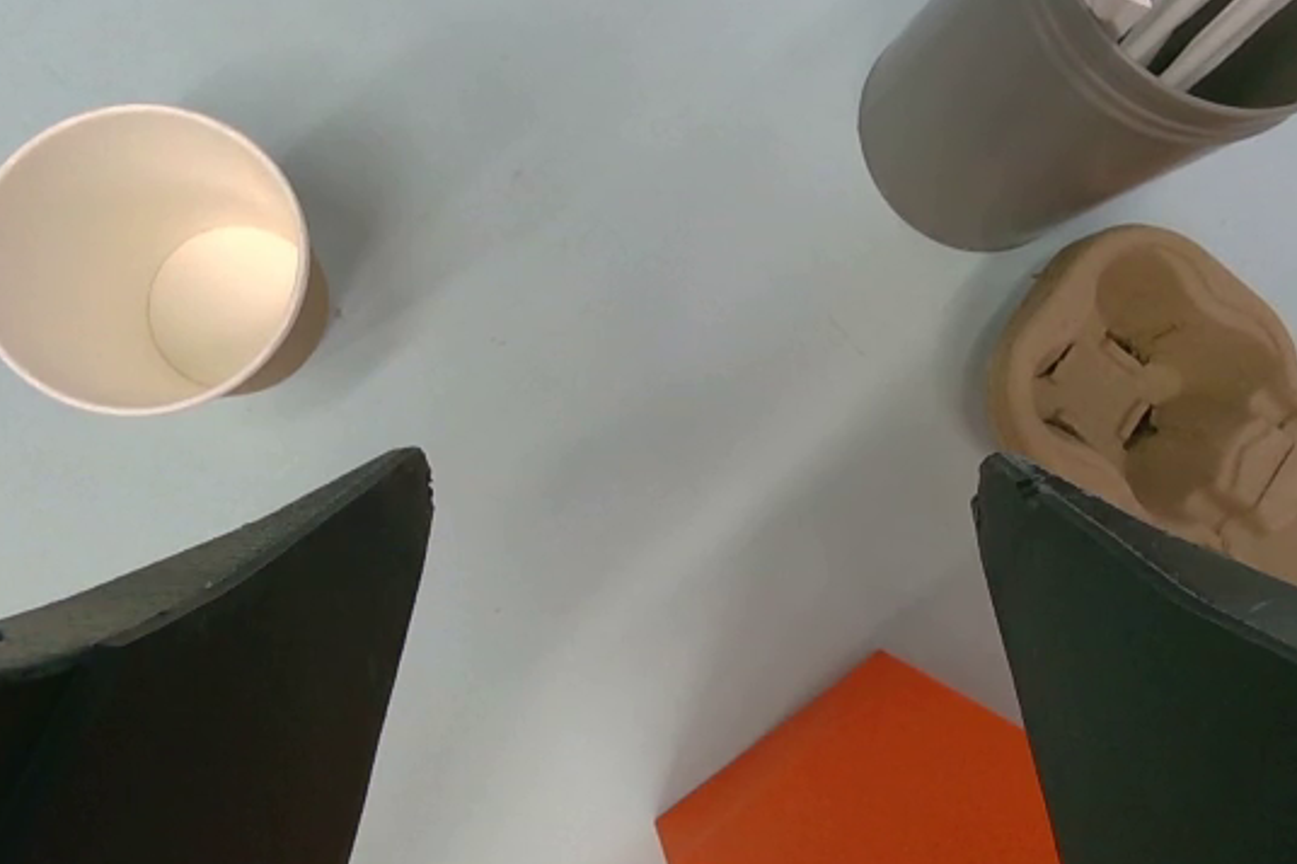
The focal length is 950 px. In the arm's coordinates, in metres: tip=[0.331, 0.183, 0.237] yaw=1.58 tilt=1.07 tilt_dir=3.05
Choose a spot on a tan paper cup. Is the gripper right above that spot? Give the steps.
Tan paper cup: at (141, 262)
Going straight down, the gripper lands at: (603, 507)
Gap right in the image ≈ -0.162 m
Gap up in the image ≈ 0.082 m
Image right, in the arm's axes = (cos(yaw), sin(yaw)) = (cos(1.58), sin(1.58)) = (-0.009, 1.000)
Image up, in the arm's axes = (-sin(yaw), cos(yaw)) = (-1.000, -0.009)
Move = gap right × image right + gap up × image up = -0.162 × (-0.009, 1.000) + 0.082 × (-1.000, -0.009) = (-0.081, -0.163) m
Goal = tip + move = (0.331, 0.183) + (-0.081, -0.163) = (0.250, 0.020) m
Length of the move = √((-0.081)² + (-0.163)²) = 0.182 m
Lined up (within 0.02 m)? 0.182 ≥ 0.02, so no
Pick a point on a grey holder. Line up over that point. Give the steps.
Grey holder: at (1005, 117)
Going straight down, the gripper lands at: (603, 507)
Gap right in the image ≈ 0.119 m
Gap up in the image ≈ 0.120 m
Image right, in the arm's axes = (cos(yaw), sin(yaw)) = (cos(1.58), sin(1.58)) = (-0.009, 1.000)
Image up, in the arm's axes = (-sin(yaw), cos(yaw)) = (-1.000, -0.009)
Move = gap right × image right + gap up × image up = 0.119 × (-0.009, 1.000) + 0.120 × (-1.000, -0.009) = (-0.121, 0.118) m
Goal = tip + move = (0.331, 0.183) + (-0.121, 0.118) = (0.210, 0.301) m
Length of the move = √((-0.121)² + 0.118²) = 0.169 m
Lined up already (within 0.02 m)? 0.169 ≥ 0.02, so no
